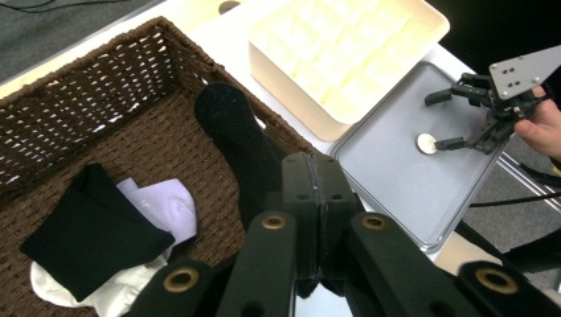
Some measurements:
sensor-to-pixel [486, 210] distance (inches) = 46.0
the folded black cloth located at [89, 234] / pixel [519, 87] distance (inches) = 20.6
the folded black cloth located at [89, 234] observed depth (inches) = 11.1
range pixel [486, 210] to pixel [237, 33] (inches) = 48.2
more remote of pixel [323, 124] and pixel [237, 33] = pixel [237, 33]
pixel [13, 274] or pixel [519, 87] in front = pixel [13, 274]
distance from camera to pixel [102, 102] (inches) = 13.4
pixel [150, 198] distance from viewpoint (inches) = 13.3
